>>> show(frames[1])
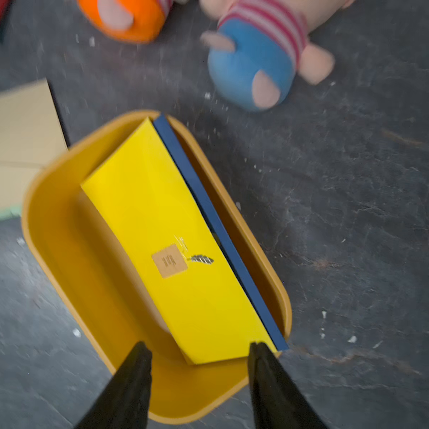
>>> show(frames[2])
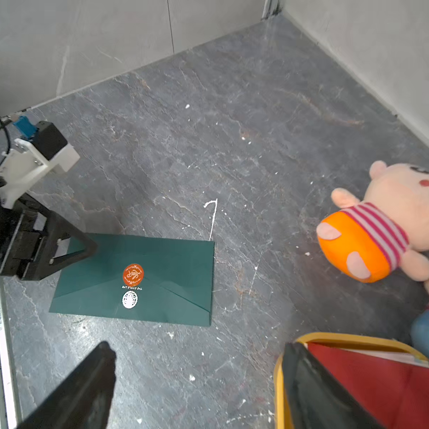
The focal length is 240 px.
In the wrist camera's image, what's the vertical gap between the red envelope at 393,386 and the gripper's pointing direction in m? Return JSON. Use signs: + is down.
{"down_m": 0.143}

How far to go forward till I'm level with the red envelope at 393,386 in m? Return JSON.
{"result_m": 0.071}

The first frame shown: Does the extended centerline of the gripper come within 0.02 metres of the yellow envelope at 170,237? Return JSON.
{"result": false}

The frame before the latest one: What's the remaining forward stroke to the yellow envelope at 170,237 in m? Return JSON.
{"result_m": 0.126}

